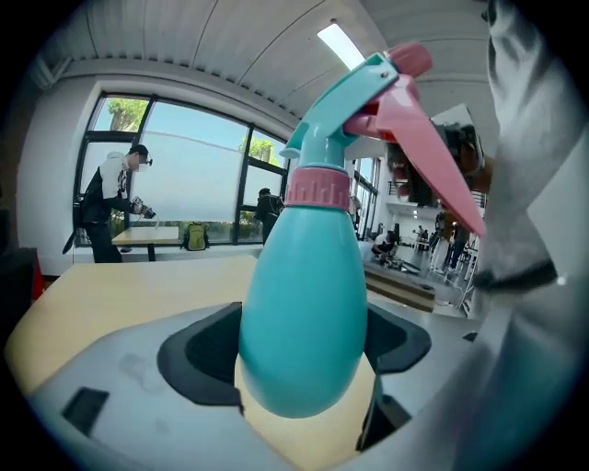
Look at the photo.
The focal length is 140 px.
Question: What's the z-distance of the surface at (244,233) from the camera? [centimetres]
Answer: Depth: 251.7 cm.

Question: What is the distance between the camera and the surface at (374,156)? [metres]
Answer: 2.570 m from the camera.

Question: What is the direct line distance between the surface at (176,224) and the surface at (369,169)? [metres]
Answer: Around 7.186 m.

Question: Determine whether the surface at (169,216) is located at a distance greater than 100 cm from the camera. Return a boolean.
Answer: True

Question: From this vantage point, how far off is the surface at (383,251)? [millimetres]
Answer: Close to 3009 mm.

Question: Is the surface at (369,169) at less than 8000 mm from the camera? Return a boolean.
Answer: True

